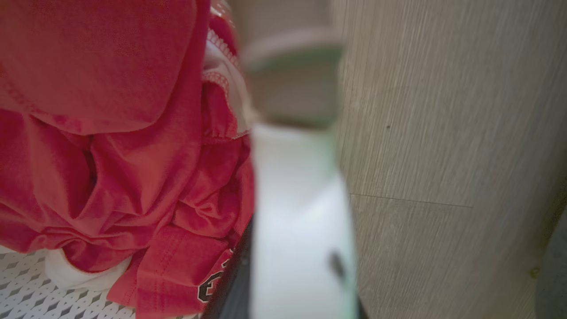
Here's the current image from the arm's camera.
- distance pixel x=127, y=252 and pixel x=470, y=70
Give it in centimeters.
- 27.6 cm.
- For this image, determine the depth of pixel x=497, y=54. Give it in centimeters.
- 14.2 cm.
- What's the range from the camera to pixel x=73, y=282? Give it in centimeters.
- 15.1 cm.
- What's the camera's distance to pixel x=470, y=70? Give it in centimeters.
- 14.8 cm.
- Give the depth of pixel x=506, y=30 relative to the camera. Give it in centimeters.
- 13.7 cm.
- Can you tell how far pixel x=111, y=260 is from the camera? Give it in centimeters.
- 15.3 cm.
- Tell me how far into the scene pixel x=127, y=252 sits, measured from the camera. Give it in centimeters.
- 15.5 cm.
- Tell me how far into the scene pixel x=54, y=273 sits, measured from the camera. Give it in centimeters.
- 14.9 cm.
